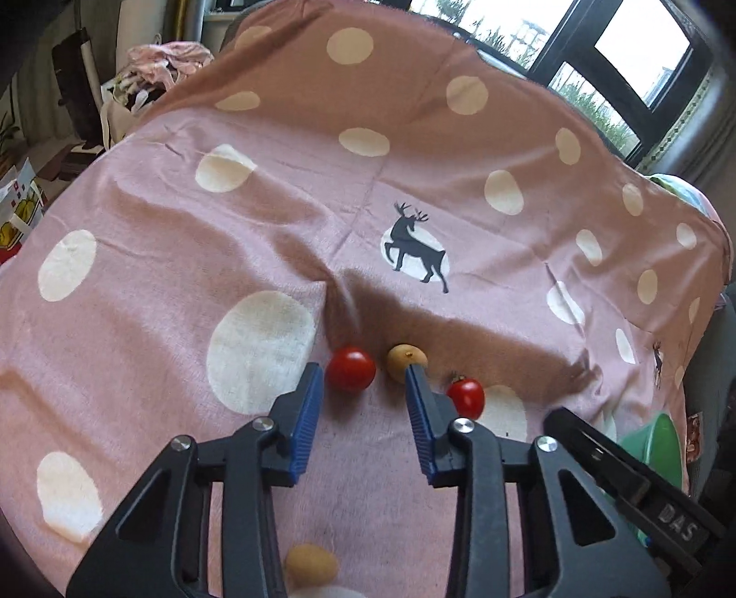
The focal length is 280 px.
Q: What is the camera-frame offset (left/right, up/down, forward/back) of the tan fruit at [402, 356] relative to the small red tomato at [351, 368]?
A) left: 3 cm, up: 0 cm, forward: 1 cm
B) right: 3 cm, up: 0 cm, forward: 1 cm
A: B) right: 3 cm, up: 0 cm, forward: 1 cm
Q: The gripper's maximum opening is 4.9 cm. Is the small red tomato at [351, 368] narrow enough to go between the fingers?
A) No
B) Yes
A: B) Yes
